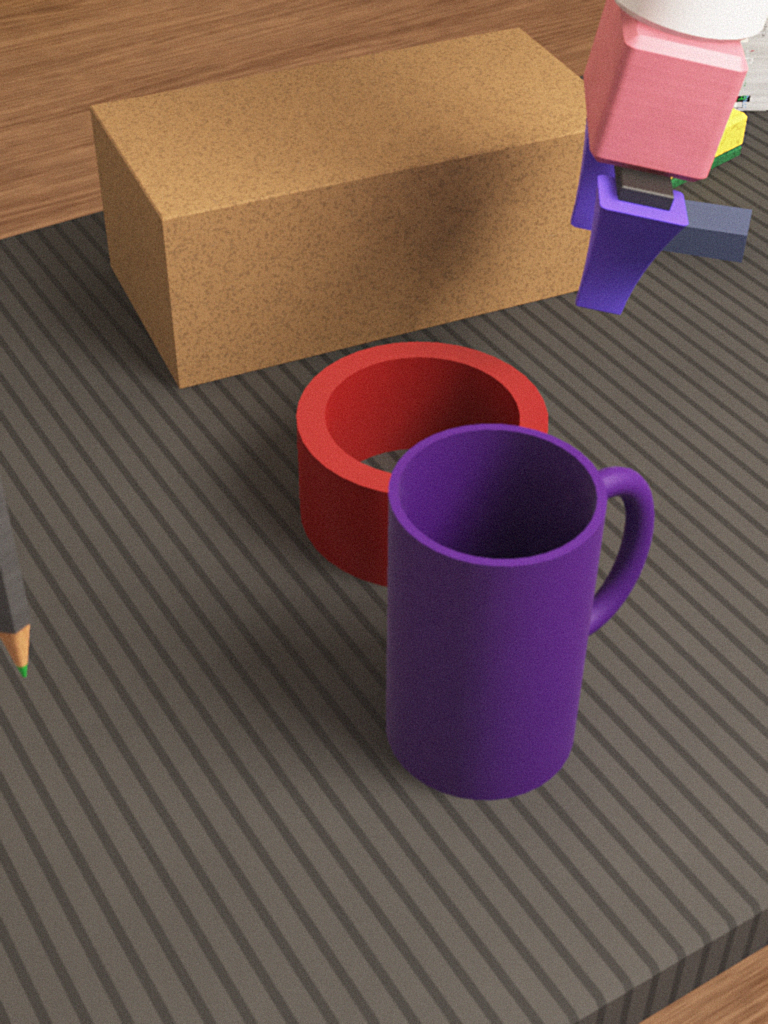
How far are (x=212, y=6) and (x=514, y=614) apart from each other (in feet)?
8.595

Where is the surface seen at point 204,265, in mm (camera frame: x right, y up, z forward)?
(-76, 105, 632)

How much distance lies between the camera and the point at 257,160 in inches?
25.47

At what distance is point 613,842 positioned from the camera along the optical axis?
1.591ft

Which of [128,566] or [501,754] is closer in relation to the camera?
[501,754]

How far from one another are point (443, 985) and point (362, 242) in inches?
13.31

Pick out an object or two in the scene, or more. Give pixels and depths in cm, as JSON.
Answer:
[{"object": "mug", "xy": [498, 618], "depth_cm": 44.0}]

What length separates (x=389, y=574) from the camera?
1.528 feet

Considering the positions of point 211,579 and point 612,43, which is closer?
point 612,43

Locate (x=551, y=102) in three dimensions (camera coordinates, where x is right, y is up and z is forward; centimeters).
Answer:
(7.8, 19.1, 69.1)

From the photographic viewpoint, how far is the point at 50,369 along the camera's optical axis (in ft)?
2.226

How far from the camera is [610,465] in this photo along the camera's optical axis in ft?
2.066

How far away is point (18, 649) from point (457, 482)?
0.167 m

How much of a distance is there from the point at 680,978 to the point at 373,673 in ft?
0.494

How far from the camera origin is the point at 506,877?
0.475 m

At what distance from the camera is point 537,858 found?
0.480 metres

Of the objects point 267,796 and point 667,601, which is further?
point 667,601

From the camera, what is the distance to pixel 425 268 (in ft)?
2.237
